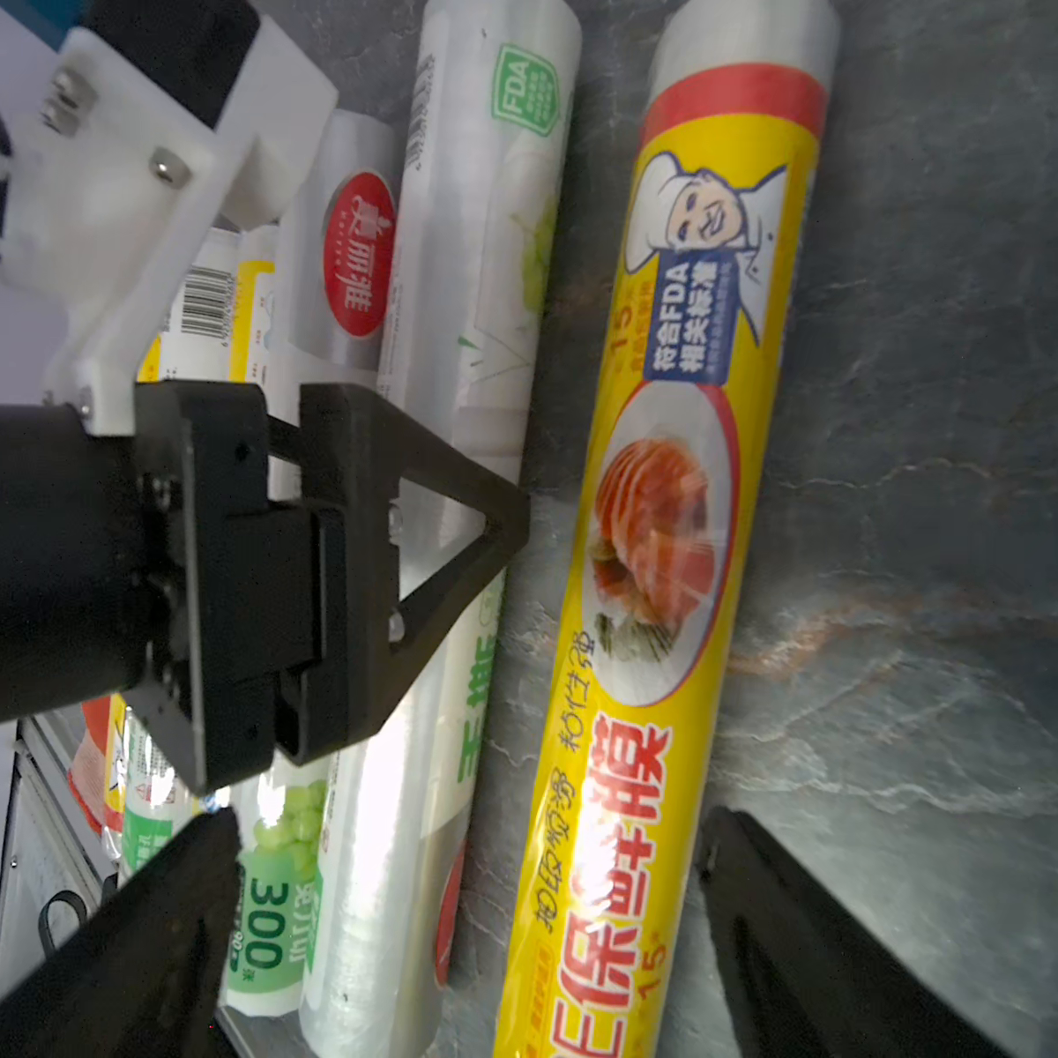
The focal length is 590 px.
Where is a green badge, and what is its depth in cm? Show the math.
Pixel: (525, 86)
Endpoints: (514, 124), (540, 56)
Size in pixels = sqrt((540 - 514)**2 + (124 - 56)**2) = 73 px
Physical size ~ 1.9 cm
Depth = focal length * physical size / size in pixels = 590 * 1.9 / 73 = 15.4 cm
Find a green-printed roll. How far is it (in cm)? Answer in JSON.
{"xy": [268, 925], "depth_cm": 21.3}
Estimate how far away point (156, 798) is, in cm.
26.8
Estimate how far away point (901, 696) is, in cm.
13.3
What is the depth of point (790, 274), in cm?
13.1
